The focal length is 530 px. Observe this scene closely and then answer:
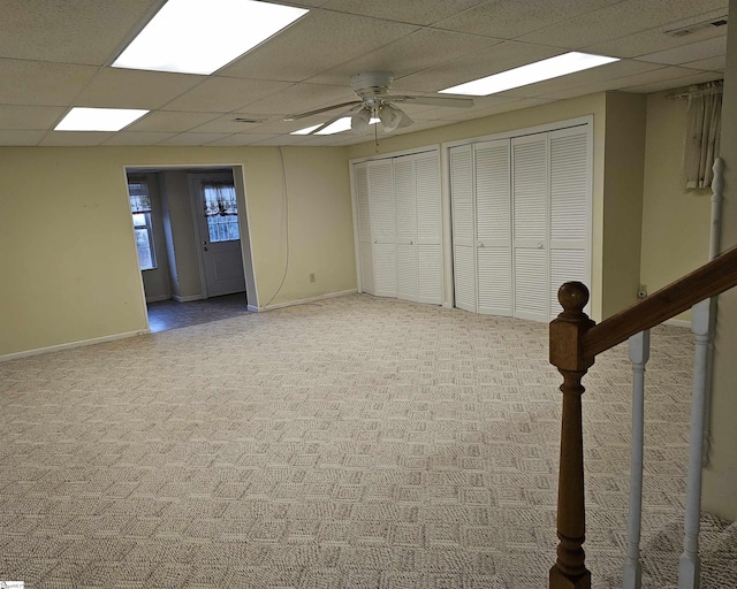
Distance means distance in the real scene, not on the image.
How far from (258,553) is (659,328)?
4.48 metres

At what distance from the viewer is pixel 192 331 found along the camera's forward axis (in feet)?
21.3

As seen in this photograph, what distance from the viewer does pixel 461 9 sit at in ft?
7.84

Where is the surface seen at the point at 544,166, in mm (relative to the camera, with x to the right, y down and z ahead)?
(1822, -1332, 5457)

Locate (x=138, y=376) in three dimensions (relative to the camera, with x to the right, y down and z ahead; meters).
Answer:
(-2.13, 0.76, 4.87)

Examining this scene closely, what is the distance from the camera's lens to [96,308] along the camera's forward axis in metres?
6.16

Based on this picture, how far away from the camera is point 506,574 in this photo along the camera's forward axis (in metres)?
2.10

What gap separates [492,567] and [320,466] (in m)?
1.20

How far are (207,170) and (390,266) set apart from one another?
142 inches

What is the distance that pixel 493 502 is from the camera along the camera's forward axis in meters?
2.59

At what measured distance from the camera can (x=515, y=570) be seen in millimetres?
2119

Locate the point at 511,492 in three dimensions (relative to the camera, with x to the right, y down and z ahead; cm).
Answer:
(72, 100, 266)

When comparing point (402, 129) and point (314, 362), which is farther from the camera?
point (402, 129)

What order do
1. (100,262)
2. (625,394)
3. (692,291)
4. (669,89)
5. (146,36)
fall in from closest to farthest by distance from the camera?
1. (692,291)
2. (146,36)
3. (625,394)
4. (669,89)
5. (100,262)

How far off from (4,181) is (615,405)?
241 inches

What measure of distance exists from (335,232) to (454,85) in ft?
13.5

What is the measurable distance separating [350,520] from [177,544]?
0.80 meters

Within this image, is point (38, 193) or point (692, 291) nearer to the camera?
point (692, 291)

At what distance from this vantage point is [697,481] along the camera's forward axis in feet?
3.76

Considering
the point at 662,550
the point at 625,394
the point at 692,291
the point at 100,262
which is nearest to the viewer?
the point at 692,291

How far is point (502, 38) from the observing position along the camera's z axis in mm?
2883

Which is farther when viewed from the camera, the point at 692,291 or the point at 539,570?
the point at 539,570

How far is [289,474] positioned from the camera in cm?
298
